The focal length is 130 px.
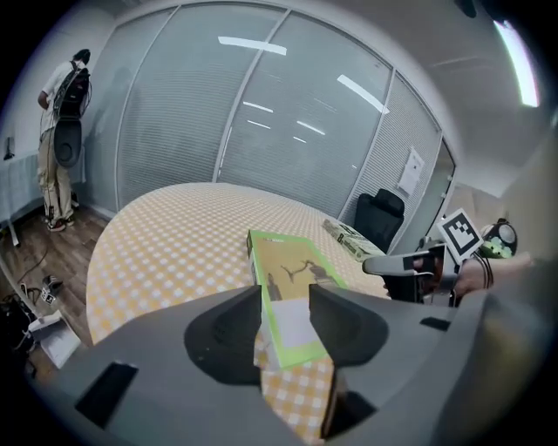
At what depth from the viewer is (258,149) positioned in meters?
0.845

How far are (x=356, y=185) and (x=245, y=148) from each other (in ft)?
3.102

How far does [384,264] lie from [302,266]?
0.132 metres

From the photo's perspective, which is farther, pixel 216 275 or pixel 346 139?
pixel 346 139

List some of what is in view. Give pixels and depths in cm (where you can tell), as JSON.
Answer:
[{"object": "green book", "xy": [293, 275], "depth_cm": 19.9}, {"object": "person", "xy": [49, 169]}]

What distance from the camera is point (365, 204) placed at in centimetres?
103.2

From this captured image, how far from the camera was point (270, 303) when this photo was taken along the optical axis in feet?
0.474

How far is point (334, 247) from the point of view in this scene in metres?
0.419

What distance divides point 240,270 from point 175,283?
99 millimetres

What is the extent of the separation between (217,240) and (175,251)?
0.083 m

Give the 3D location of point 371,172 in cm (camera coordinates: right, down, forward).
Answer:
(82.2, -45.9, 100.9)

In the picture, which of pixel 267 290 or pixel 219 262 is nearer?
pixel 267 290

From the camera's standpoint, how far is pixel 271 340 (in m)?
0.117

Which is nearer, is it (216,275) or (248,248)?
(216,275)

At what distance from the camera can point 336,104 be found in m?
0.750

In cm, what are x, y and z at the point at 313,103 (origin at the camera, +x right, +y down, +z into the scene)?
(23.3, -86.0, 73.7)

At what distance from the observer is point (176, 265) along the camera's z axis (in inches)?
6.45

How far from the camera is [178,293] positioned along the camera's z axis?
13.0 centimetres
